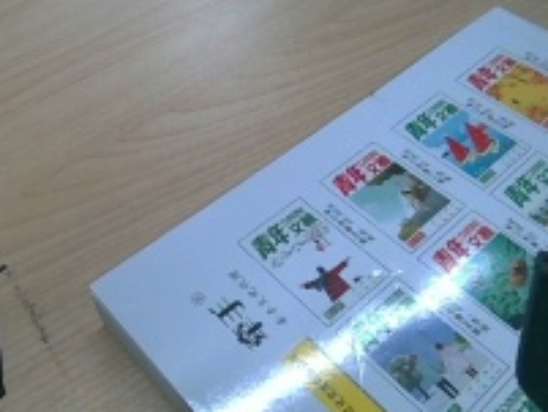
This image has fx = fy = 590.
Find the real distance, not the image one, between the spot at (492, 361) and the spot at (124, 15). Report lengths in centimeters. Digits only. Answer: 19.9
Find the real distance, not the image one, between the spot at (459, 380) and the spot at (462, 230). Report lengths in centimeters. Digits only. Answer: 4.5
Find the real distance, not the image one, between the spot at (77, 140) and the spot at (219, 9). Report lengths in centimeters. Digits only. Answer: 9.2
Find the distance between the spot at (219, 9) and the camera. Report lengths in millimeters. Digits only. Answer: 260
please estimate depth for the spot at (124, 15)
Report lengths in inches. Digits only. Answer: 10.1
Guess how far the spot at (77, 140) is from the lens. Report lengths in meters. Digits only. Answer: 0.210
